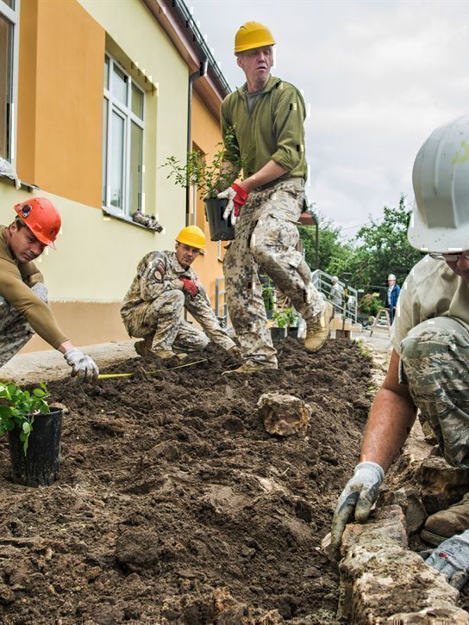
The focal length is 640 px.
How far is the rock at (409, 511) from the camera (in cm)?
205.7
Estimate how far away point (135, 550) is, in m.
1.62
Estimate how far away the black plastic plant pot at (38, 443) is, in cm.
211.9
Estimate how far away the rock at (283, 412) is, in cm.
292.6
